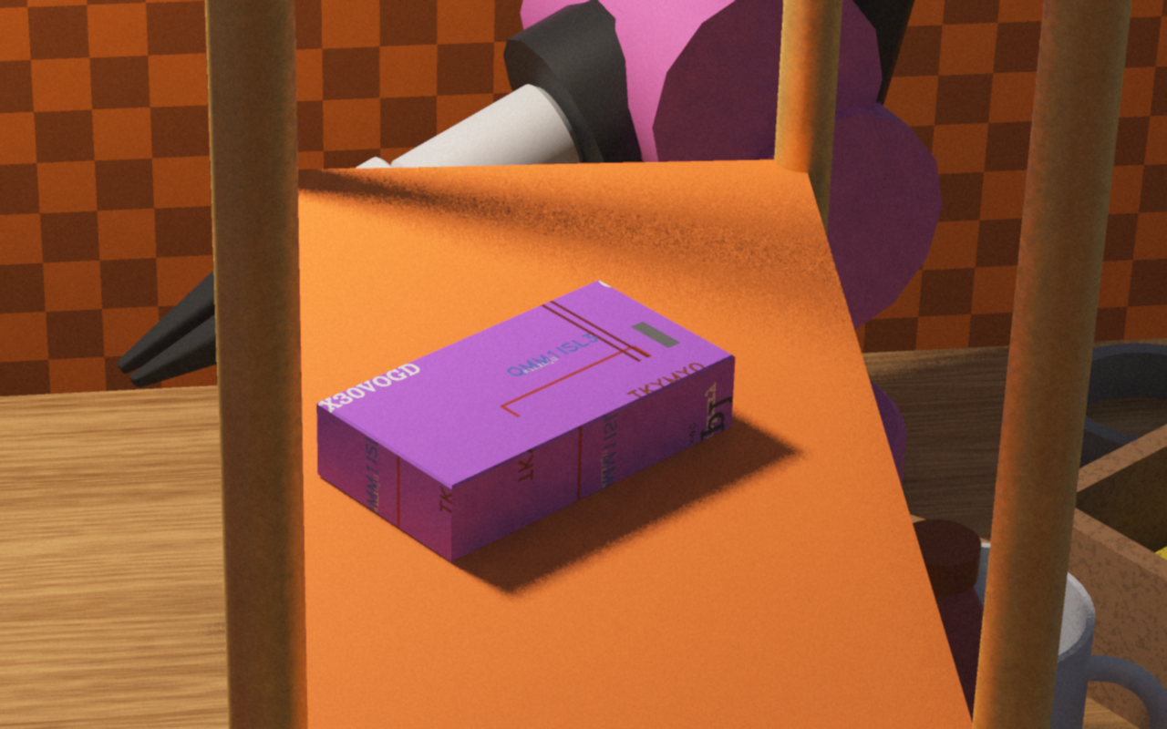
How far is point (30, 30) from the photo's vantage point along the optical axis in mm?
1752

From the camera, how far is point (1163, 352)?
1.699m

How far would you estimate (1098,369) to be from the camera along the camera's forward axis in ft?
5.562

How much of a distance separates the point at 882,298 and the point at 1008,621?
2.003 feet

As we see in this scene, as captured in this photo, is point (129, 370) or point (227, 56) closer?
point (227, 56)

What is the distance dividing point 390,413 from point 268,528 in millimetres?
203

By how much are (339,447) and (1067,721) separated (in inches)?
15.88

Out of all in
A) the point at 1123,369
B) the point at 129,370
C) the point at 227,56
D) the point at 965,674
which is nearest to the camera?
the point at 227,56

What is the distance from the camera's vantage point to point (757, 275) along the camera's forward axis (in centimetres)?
123.6

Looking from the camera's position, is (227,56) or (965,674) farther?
(965,674)

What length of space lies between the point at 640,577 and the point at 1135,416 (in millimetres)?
661

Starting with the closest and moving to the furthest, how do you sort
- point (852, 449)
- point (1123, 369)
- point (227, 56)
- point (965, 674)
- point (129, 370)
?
point (227, 56) < point (852, 449) < point (965, 674) < point (129, 370) < point (1123, 369)

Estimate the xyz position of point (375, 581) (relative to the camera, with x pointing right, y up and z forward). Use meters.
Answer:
(-0.061, -0.064, 1.074)

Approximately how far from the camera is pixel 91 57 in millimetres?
1764

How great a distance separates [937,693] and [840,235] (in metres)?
0.503

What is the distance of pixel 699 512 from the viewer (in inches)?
43.70

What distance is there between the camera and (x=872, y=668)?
1.043 m

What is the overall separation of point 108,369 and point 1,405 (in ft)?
0.587

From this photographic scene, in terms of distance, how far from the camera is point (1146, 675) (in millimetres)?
1391

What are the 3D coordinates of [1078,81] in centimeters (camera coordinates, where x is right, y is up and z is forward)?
(11.6, 6.7, 85.9)

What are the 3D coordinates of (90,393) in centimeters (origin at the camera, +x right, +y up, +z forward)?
(-22.8, -1.3, 169.0)

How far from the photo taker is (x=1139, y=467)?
5.003 feet
